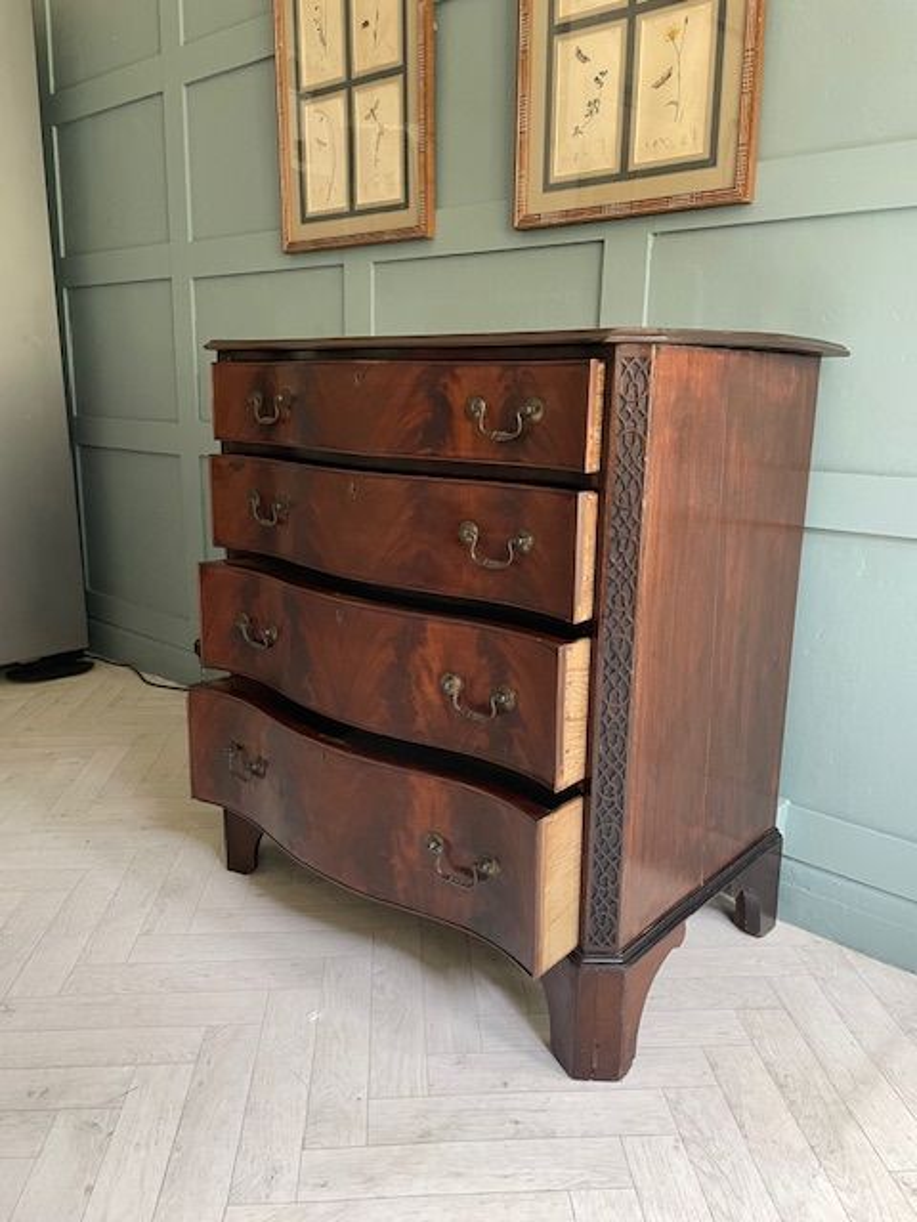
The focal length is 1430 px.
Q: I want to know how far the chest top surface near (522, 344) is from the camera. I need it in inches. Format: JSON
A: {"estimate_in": 69.4}
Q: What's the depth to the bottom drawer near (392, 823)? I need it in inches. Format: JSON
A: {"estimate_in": 78.4}
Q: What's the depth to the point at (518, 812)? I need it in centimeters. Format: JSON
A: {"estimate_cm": 183.6}
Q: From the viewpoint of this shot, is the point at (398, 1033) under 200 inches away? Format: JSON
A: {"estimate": true}
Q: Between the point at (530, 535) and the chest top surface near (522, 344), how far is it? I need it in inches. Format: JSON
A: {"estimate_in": 9.3}
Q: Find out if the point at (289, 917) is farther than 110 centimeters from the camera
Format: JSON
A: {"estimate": true}
